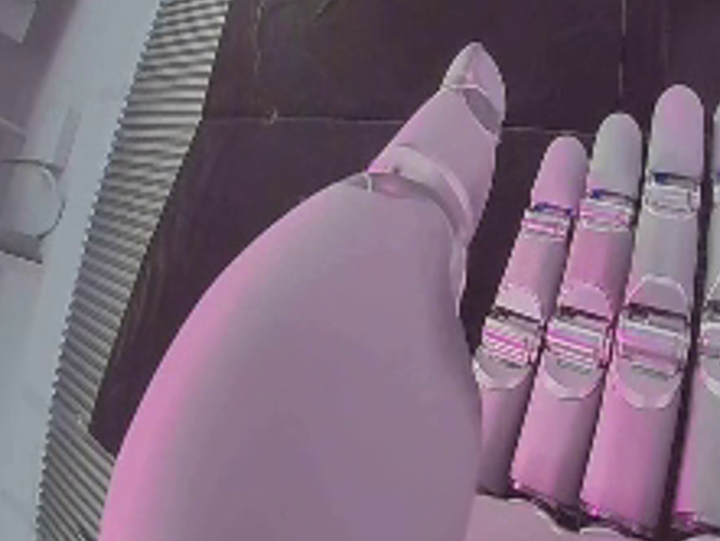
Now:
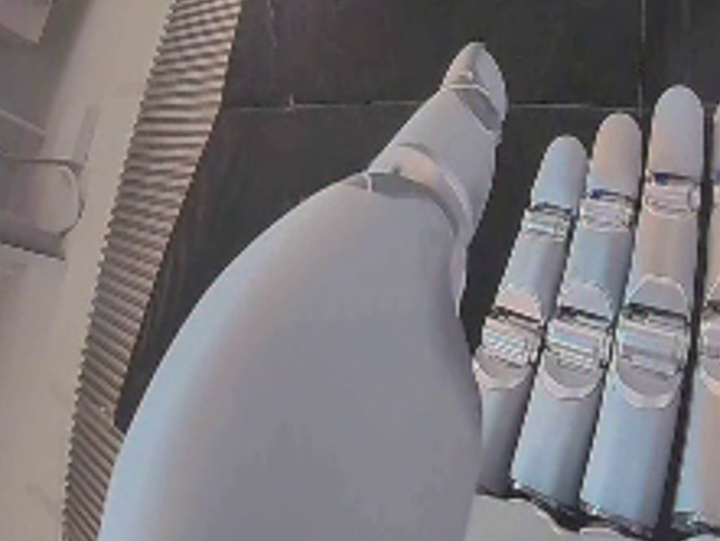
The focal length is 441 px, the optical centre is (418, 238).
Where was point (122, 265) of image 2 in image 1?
[99, 272]
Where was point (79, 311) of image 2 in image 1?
[57, 316]
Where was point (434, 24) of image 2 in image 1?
[420, 42]
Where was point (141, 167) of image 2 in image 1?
[121, 174]
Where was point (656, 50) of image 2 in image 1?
[636, 77]
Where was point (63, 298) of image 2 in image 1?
[40, 302]
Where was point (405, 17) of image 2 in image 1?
[389, 36]
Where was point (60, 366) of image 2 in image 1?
[36, 371]
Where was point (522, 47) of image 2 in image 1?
[504, 69]
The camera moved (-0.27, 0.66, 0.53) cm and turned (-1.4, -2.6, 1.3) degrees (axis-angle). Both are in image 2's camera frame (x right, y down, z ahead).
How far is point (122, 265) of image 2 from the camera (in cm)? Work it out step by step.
Same point in image 1: (99, 272)
Lens distortion: too large to triangulate
Estimated depth: about 113.5 cm
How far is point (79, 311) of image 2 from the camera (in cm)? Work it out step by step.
Same point in image 1: (57, 316)
Lens distortion: too large to triangulate
Estimated depth: about 117.6 cm
